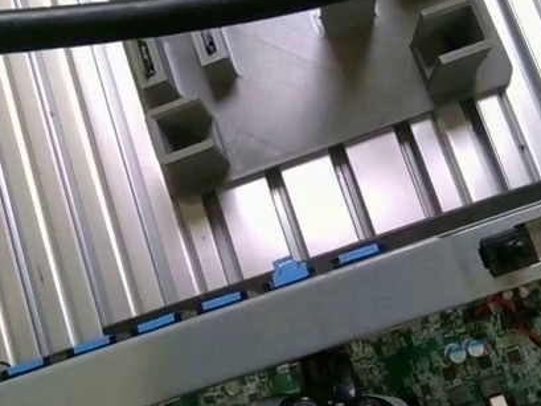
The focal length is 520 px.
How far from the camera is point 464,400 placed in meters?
0.25

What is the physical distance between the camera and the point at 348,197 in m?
0.30

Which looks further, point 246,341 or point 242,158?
point 242,158

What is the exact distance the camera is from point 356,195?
29.7 cm

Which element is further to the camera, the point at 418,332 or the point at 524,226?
the point at 418,332

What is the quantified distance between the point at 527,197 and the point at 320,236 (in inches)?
4.38

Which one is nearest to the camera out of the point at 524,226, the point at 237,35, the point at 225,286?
the point at 524,226

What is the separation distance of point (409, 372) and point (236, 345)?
16.7cm

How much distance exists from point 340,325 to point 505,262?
4.1 cm

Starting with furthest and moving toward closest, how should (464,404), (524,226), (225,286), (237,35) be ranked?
(237,35)
(225,286)
(464,404)
(524,226)

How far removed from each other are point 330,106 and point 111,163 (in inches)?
5.28

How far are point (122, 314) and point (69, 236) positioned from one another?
0.06 m

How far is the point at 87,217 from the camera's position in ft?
1.02

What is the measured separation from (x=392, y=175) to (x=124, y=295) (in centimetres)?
16.8

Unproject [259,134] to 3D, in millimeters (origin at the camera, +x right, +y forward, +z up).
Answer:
(-6, 304, 39)

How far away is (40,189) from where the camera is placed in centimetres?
31.9

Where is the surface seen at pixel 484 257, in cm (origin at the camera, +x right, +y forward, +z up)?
(5.0, 11.8, -1.3)

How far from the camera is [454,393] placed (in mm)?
251

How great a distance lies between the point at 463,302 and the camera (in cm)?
11.7

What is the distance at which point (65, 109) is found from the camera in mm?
326

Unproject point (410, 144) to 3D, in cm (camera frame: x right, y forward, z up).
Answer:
(8.1, 29.9, 3.3)

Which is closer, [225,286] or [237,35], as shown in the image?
[225,286]

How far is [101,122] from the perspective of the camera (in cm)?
32.2
